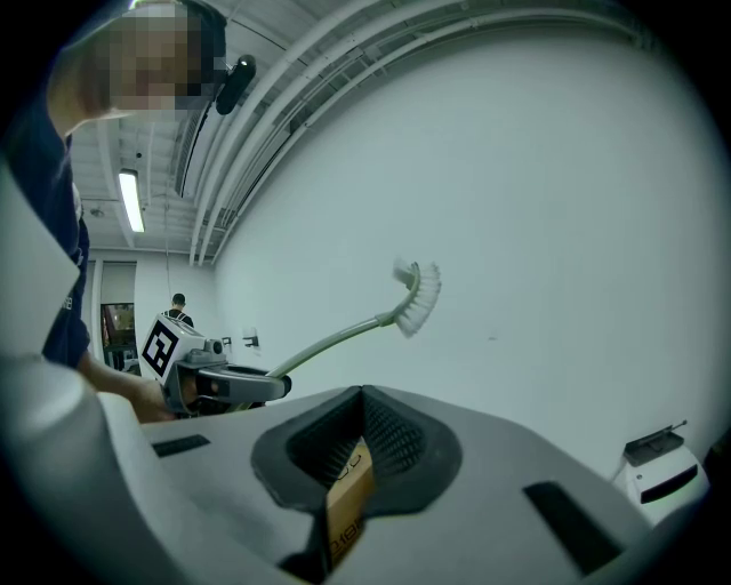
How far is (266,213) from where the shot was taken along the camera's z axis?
121.6 centimetres

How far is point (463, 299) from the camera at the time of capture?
1.556ft

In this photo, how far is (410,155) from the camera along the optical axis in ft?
1.814

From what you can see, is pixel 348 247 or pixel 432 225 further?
pixel 348 247

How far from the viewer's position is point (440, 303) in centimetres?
51.3

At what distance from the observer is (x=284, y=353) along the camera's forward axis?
1.036 m

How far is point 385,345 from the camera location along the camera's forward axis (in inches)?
24.46

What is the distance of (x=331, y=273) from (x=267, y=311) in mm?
718

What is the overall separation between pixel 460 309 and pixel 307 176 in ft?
3.614

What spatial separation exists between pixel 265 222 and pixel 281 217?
10.96 inches

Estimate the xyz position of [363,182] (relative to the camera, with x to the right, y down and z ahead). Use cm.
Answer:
(-0.6, -50.6, 67.9)

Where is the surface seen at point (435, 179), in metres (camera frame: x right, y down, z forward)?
(0.245, -0.405, 0.507)

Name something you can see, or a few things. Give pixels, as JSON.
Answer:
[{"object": "small tan strip", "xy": [346, 495]}]

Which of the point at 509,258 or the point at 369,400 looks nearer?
the point at 369,400

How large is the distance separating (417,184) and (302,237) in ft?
2.188

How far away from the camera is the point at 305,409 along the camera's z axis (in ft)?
0.236

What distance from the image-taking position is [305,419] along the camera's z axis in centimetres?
6.2

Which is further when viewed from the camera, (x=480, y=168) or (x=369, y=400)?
(x=480, y=168)
